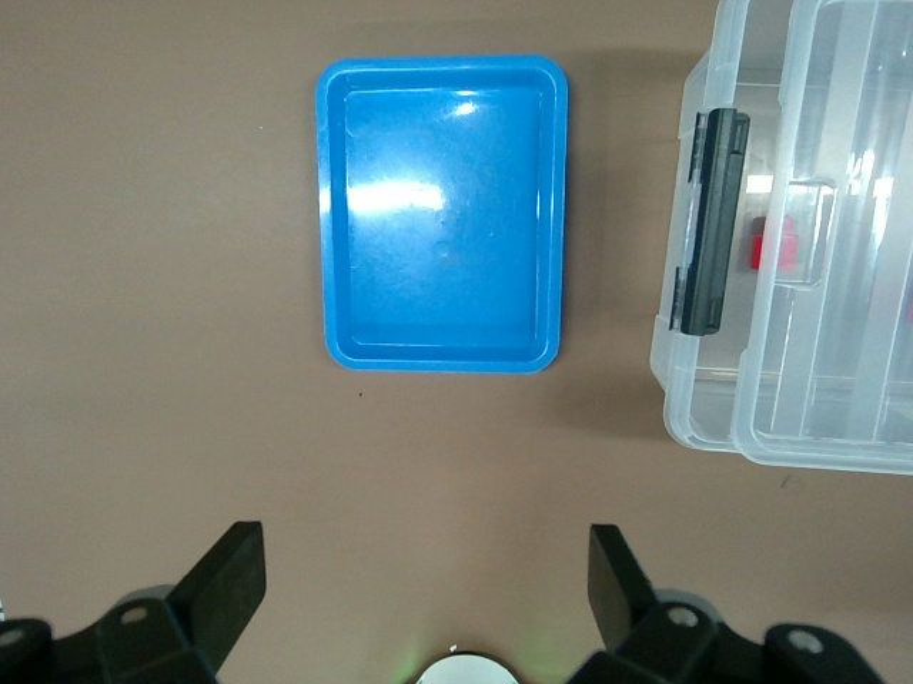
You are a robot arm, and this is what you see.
1. The blue tray width?
25.9 cm
